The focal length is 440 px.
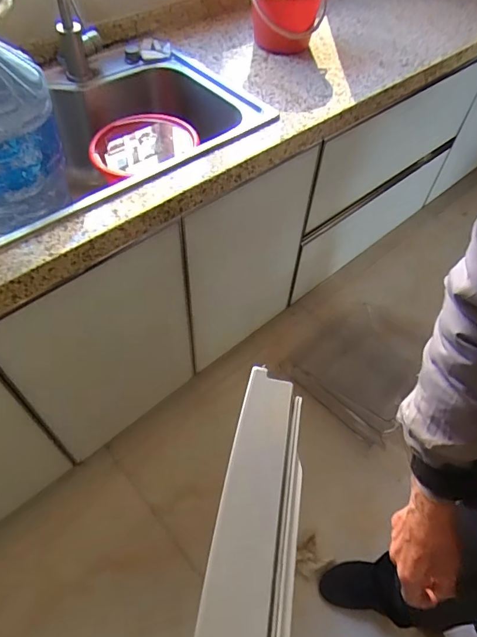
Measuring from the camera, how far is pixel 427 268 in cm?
166.3

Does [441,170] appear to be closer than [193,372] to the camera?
No

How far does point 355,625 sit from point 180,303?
839mm

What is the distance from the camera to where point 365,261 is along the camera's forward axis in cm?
164.6

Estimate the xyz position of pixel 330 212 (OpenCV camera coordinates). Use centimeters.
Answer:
(26.2, -30.2, 124.9)

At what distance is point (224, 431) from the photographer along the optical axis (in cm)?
134.6

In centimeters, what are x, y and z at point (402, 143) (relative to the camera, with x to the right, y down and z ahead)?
(49.4, -52.4, 131.4)

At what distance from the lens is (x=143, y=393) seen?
3.870 ft

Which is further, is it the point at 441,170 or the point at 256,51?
the point at 441,170

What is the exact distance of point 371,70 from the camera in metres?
1.048

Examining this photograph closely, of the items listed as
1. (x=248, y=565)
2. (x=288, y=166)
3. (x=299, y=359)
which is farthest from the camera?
(x=299, y=359)

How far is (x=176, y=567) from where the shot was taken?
1.086m

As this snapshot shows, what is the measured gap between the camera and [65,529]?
110.6 centimetres

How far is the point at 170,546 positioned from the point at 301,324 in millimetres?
741

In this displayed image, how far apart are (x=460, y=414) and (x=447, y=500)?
0.098 meters

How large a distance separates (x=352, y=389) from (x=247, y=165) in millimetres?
838

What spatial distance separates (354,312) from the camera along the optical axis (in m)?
1.496

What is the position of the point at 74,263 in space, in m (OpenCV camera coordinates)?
(-0.248, -0.084, 0.673)

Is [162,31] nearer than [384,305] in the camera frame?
Yes

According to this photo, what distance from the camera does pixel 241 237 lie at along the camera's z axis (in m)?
1.096

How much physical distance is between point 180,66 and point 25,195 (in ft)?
1.589

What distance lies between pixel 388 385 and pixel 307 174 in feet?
2.364

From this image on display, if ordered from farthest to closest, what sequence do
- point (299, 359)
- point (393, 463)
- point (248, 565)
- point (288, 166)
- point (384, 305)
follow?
point (384, 305)
point (299, 359)
point (393, 463)
point (288, 166)
point (248, 565)
